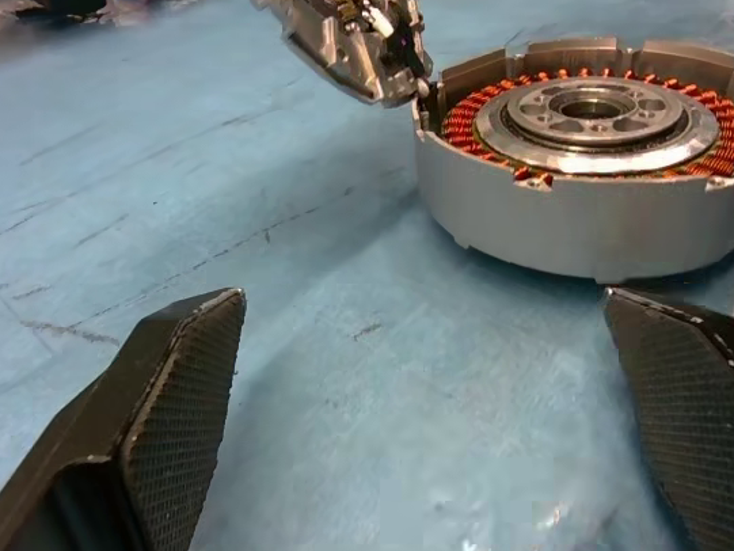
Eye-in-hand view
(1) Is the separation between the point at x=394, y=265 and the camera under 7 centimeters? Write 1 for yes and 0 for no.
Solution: 0
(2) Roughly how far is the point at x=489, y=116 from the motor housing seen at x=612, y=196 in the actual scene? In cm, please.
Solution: 5.5 centimeters
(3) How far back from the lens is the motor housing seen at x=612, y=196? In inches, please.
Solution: 4.0 inches
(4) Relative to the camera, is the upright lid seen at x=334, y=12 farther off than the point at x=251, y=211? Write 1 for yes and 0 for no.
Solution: 0
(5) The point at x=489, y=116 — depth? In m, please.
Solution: 0.146 meters
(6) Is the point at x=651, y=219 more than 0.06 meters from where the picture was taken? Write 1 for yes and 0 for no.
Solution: 1
